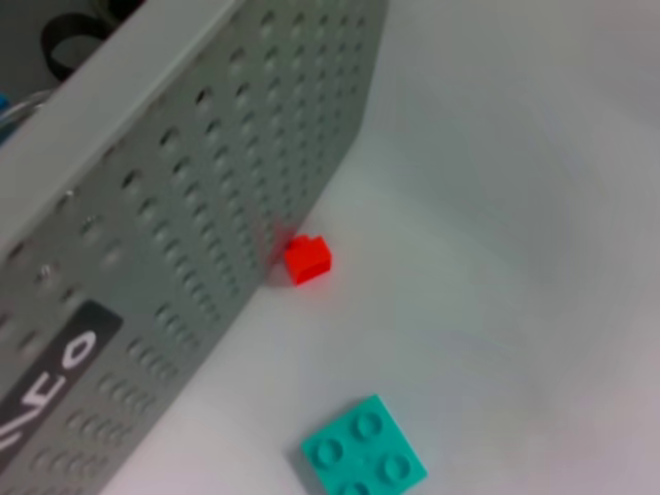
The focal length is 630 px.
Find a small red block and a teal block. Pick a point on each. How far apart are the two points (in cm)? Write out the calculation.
Small red block: at (307, 257), depth ≈ 22.2 cm
Teal block: at (361, 456), depth ≈ 20.4 cm
Difference across the image ≈ 6.7 cm
Depth difference = 22.2 - 20.4 = 1.8 cm
Distance = √(difference across the image² + depth difference²) = √(6.7² + 1.8²) = 6.9 cm
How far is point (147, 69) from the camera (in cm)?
8.8
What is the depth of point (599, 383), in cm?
22.4
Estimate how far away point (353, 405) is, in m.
0.219
